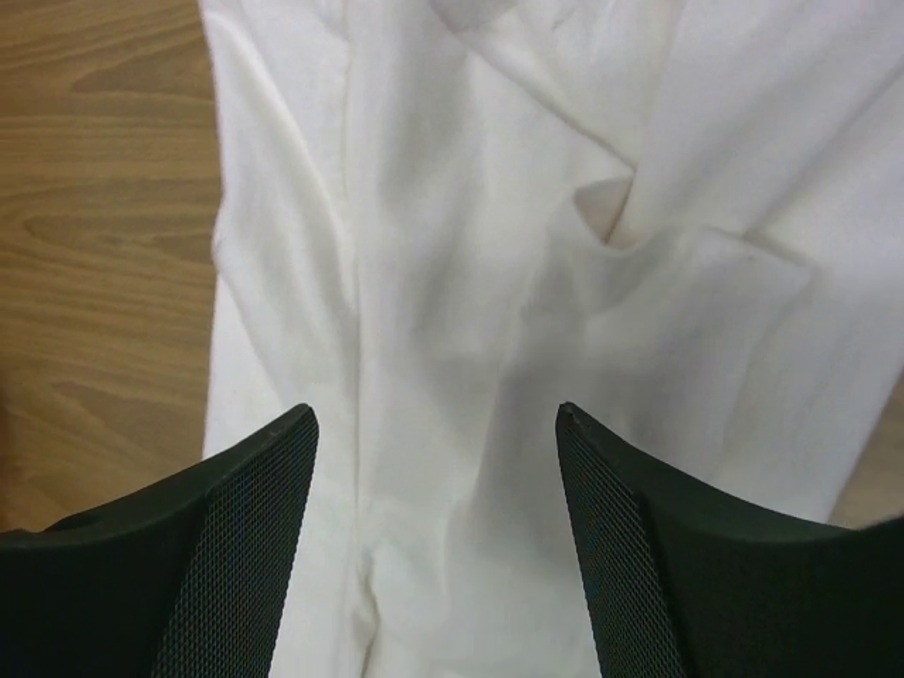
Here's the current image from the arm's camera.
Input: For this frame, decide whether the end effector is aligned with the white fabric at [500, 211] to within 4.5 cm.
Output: Yep
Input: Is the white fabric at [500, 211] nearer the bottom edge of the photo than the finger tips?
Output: Nope
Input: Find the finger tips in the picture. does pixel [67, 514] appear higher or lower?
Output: Lower
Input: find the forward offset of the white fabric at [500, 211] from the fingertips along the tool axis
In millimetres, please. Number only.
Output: 63
